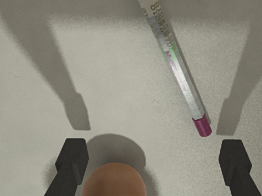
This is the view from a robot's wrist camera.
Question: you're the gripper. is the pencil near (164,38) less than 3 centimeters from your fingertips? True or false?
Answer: false

